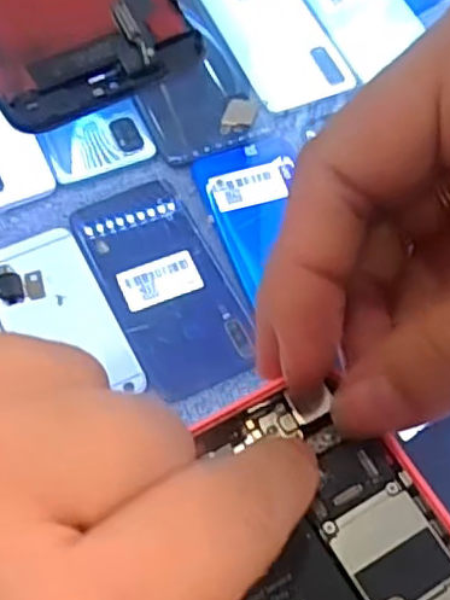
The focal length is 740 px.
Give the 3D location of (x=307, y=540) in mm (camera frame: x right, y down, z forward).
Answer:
(16, 46, 136)

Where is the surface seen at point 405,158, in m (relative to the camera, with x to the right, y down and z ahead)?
(0.031, -0.024, 0.129)

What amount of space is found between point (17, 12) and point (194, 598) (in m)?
0.179

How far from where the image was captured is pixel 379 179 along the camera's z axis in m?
0.132

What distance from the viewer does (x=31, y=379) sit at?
0.320 feet

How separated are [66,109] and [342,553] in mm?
128

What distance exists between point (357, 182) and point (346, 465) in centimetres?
5.5

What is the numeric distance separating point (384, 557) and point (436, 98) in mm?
82

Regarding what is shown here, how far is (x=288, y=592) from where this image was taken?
131 mm

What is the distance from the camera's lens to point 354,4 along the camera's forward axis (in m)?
0.626

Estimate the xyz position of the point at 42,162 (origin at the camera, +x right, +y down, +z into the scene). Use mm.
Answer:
(-125, -92, 541)

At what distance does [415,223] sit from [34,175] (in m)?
0.418

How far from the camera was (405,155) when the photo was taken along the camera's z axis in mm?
128

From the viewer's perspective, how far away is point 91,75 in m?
0.203

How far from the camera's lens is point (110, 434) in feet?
0.311

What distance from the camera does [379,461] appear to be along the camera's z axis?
0.472 feet

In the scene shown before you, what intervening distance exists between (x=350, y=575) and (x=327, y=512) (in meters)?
0.013

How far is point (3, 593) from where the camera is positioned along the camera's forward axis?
6.6 centimetres
